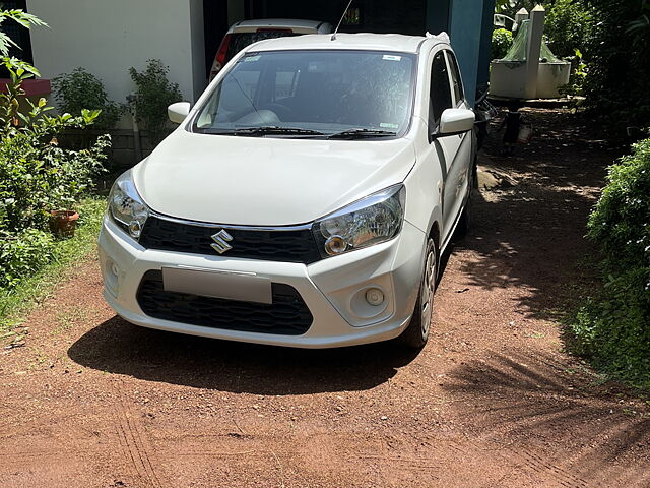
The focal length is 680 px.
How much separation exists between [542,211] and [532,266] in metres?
2.26

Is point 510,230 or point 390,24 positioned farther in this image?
point 390,24

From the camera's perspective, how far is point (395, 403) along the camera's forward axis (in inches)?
144

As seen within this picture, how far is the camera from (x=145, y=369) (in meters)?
3.98

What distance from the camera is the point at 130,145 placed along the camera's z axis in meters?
9.27

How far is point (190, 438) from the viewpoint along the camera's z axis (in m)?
3.29

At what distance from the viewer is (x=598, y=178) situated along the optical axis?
10.0m

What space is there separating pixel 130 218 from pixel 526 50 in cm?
1519

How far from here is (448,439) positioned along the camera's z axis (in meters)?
3.32

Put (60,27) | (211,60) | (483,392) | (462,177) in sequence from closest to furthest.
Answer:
1. (483,392)
2. (462,177)
3. (60,27)
4. (211,60)

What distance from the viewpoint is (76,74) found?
8.92 metres

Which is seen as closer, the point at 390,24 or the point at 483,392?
the point at 483,392

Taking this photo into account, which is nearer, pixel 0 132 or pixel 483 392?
pixel 483 392

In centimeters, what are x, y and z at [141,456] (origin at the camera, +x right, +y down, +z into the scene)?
(-84, 98, 313)

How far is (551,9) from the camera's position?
19688 millimetres

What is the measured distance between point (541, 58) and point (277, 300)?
50.7 feet

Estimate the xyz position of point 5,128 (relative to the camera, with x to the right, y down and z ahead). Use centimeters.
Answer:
(-279, -101, 594)

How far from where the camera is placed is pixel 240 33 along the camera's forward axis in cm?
916

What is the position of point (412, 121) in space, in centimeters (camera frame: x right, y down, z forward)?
(59, -82, 454)

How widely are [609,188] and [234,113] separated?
10.6 feet

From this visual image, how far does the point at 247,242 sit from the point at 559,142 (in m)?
10.3

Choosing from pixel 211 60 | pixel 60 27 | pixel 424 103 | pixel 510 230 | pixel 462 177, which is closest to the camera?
pixel 424 103

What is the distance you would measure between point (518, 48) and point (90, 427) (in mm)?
16455
